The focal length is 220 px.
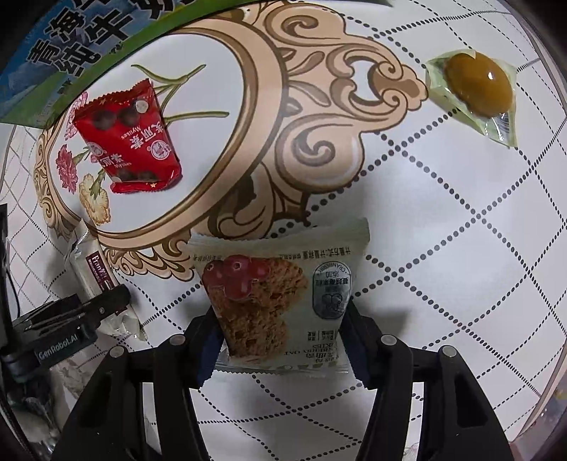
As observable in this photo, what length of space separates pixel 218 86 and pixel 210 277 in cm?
8.7

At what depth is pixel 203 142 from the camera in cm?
9.0

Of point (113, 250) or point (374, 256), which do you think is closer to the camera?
point (374, 256)

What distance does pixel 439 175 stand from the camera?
76 millimetres

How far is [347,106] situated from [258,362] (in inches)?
4.86

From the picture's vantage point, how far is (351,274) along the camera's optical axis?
0.085 meters

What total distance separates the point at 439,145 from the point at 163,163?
129mm

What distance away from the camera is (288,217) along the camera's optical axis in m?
0.093

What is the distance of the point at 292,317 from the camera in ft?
0.297

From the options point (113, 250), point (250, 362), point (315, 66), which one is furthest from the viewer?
point (113, 250)

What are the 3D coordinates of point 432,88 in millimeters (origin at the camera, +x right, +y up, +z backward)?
(71, 70, -65)

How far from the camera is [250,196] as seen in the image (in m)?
0.094

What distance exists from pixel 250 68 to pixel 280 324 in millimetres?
116

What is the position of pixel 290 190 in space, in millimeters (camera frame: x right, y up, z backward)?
(4, 20, -90)

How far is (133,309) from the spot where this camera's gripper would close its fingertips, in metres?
0.114

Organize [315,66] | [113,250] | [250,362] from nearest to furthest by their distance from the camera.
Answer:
1. [315,66]
2. [250,362]
3. [113,250]

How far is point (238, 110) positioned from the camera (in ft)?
0.273

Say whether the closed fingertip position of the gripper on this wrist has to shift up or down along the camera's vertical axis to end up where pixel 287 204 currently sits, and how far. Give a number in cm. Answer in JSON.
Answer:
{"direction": "up", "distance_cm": 5.1}

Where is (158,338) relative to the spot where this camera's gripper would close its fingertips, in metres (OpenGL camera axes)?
(-0.091, -0.038, -0.005)

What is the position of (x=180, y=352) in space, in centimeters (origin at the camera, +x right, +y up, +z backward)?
(-3.5, -4.1, -6.5)

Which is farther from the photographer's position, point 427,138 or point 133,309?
point 133,309

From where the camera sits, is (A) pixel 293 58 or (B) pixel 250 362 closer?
(A) pixel 293 58

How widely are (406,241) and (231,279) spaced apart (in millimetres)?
78

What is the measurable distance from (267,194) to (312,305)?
0.165 feet

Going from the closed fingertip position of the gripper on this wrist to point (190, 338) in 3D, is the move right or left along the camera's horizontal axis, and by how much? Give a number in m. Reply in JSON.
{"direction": "left", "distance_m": 0.037}

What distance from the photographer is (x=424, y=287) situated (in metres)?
0.089

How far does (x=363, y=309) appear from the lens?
0.098 m
